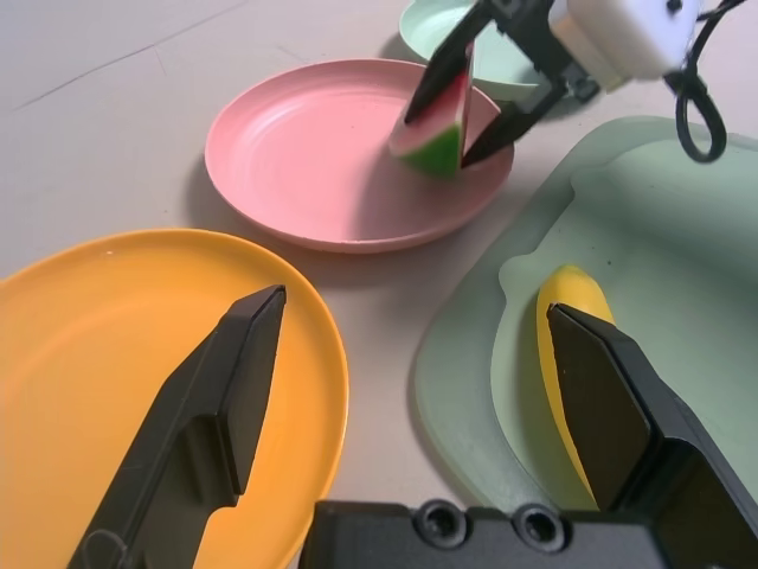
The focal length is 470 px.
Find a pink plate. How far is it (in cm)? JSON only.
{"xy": [320, 165], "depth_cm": 32.4}
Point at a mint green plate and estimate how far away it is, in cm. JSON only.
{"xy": [503, 62], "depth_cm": 39.8}
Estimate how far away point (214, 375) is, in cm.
8.6
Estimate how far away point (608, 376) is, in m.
0.09
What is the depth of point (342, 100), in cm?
36.0
